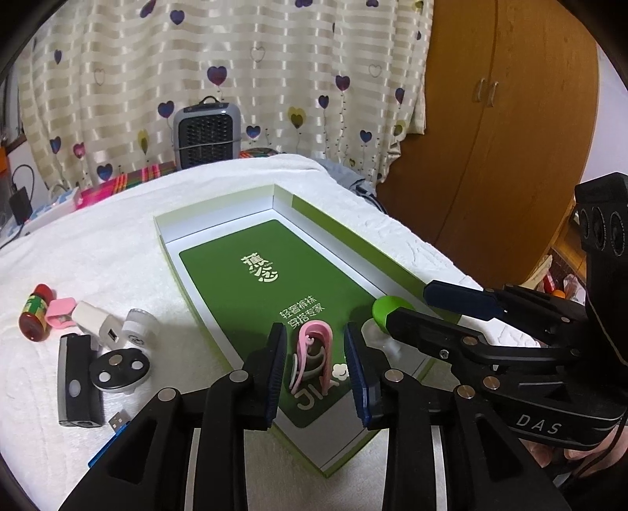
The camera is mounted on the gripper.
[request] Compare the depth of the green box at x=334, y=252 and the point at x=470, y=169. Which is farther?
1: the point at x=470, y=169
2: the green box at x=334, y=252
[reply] 1
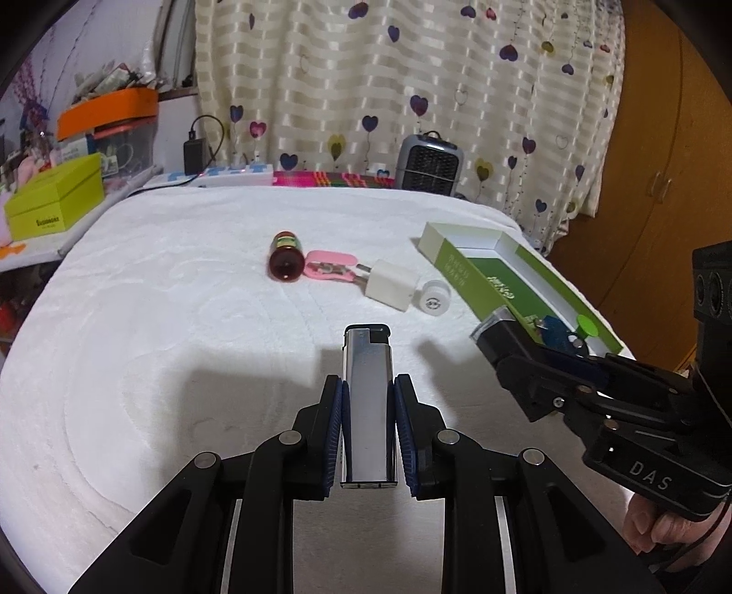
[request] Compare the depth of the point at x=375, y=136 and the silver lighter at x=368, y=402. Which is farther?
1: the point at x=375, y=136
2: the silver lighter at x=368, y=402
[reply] 1
